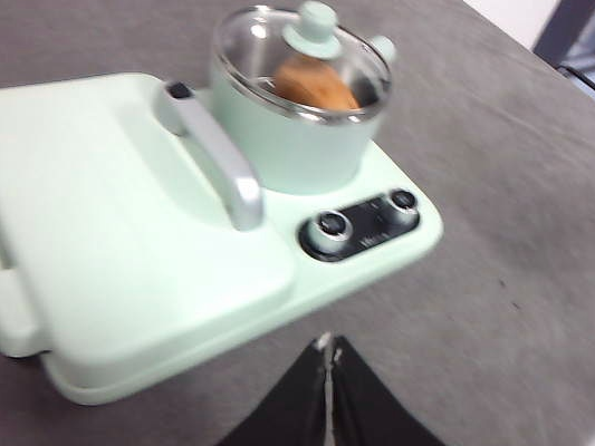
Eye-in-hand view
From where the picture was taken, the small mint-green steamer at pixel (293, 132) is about 0.40 m away.
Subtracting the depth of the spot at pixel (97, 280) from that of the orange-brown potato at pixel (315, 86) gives 0.11 m.
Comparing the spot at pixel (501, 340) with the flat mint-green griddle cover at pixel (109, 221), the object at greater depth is the spot at pixel (501, 340).
